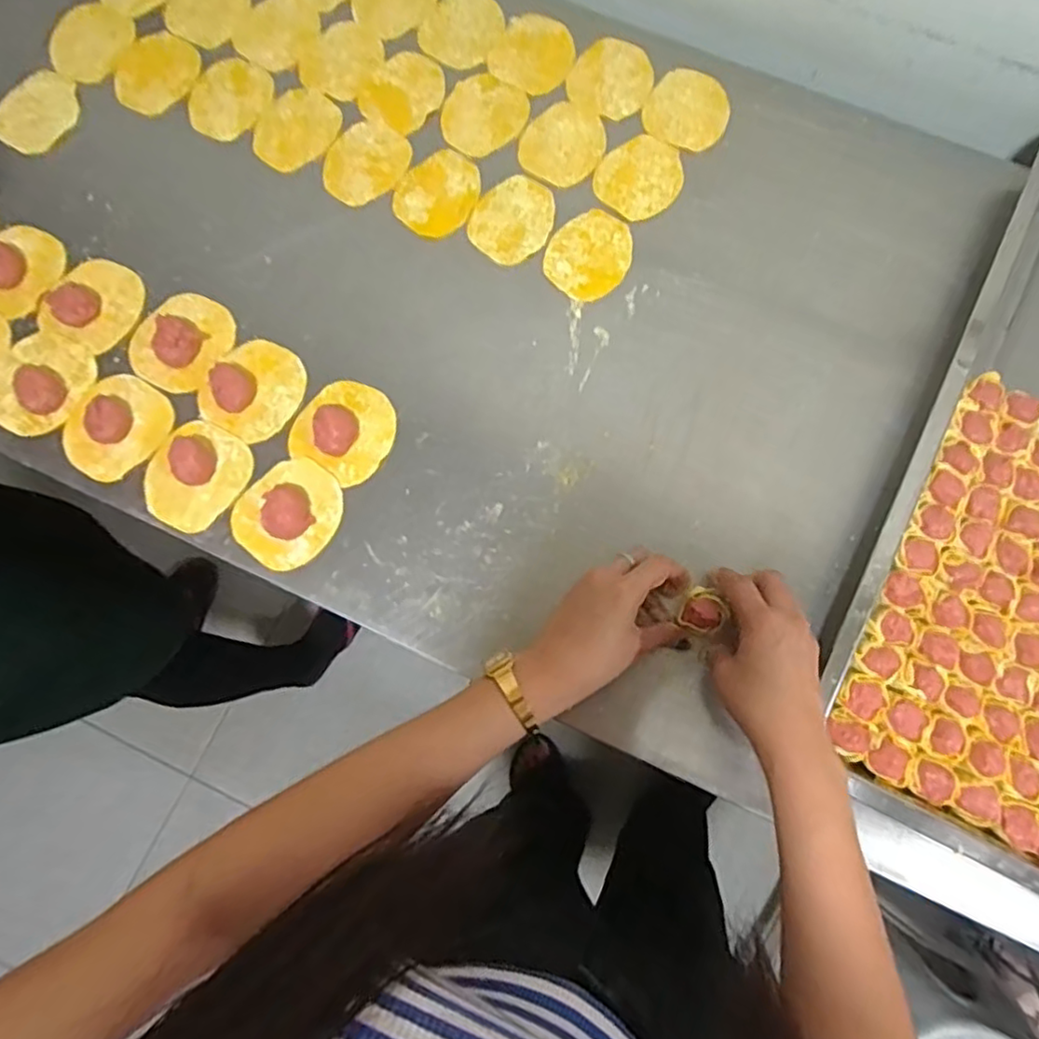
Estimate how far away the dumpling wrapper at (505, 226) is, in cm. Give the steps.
Endpoints: (539, 182), (489, 259)
Real size: about 8.1 cm
Size in pixels = sqrt((539 - 489)^2 + (259 - 182)^2) = 92 px
Focal length: about 660 px
Depth = focal length * real size / size in pixels = 660 * 8.1 / 92 = 58.1 cm
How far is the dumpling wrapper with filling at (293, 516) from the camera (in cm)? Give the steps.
Endpoints: (328, 472), (250, 556)
Real size: about 9.0 cm
Size in pixels = sqrt((328 - 250)^2 + (556 - 472)^2) = 115 px
Depth = focal length * real size / size in pixels = 660 * 9.0 / 115 = 51.7 cm
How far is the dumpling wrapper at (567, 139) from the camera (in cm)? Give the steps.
Endpoints: (581, 109), (542, 182)
Real size: about 7.6 cm
Size in pixels = sqrt((581 - 542)^2 + (182 - 109)^2) = 83 px
Depth = focal length * real size / size in pixels = 660 * 7.6 / 83 = 60.4 cm
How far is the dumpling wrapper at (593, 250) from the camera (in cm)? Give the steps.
Endpoints: (590, 209), (590, 303)
Real size: about 8.2 cm
Size in pixels = 303 - 209 = 94 px
Depth = focal length * real size / size in pixels = 660 * 8.2 / 94 = 57.6 cm
